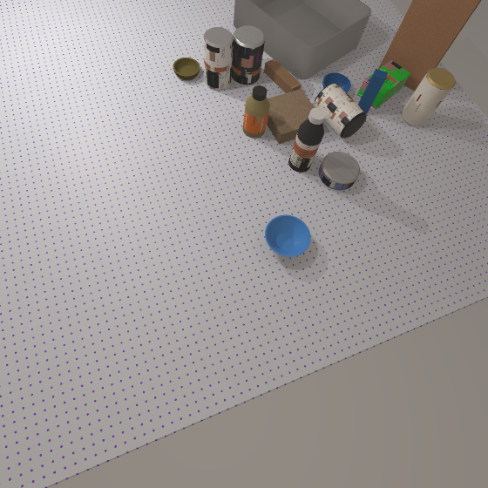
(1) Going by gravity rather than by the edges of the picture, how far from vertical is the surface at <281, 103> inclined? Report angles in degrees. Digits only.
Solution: 90
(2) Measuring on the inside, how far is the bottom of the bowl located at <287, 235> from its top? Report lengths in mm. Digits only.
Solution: 28
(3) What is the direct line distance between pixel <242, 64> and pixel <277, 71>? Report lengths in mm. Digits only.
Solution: 98
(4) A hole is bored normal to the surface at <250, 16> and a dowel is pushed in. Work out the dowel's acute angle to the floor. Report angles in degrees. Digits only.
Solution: 0
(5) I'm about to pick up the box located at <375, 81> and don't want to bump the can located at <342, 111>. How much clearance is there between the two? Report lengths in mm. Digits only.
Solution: 35
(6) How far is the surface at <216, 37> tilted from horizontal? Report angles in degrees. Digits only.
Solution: 0
